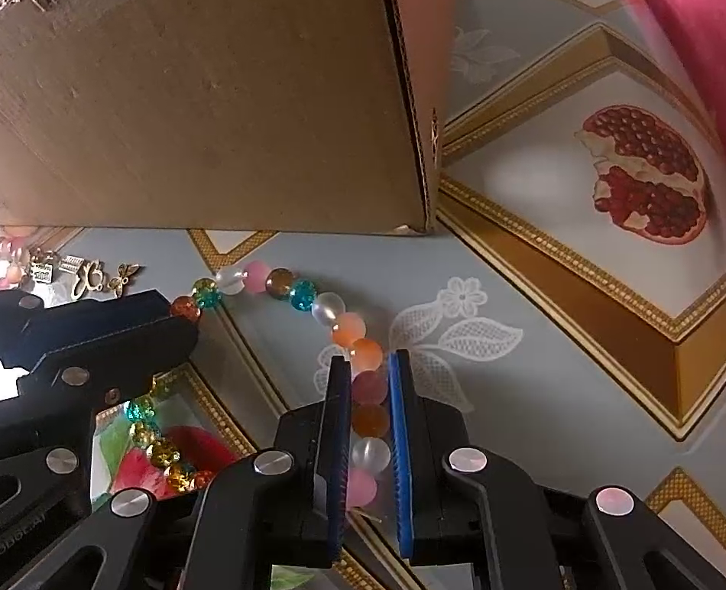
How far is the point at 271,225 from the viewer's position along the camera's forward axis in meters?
0.173

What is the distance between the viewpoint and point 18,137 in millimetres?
140

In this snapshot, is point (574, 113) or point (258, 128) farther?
point (574, 113)

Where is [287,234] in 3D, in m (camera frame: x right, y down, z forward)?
(-0.028, -0.023, 0.175)

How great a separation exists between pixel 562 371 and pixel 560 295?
0.026 metres

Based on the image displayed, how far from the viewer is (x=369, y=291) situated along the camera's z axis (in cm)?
15.8

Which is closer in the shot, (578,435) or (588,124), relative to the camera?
(578,435)

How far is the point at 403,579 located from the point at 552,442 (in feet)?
0.189

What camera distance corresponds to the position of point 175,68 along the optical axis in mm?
108

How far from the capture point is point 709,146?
162 mm

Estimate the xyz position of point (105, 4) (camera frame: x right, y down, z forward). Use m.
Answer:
(-0.065, -0.071, 0.089)

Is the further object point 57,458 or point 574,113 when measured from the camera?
point 574,113

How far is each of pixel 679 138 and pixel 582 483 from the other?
0.146m

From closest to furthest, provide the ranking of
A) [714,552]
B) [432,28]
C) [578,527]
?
[578,527]
[714,552]
[432,28]

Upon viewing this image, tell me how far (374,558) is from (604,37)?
9.47 inches

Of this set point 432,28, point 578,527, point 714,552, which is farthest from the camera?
point 432,28

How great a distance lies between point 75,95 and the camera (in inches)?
4.69

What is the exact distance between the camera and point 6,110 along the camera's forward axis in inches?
4.92

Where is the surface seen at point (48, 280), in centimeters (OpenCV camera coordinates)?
(-14.8, -0.5, 18.8)

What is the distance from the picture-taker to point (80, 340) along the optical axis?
12.4cm

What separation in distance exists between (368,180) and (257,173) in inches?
1.41

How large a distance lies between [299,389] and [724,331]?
0.475 feet

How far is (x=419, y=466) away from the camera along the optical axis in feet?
0.246
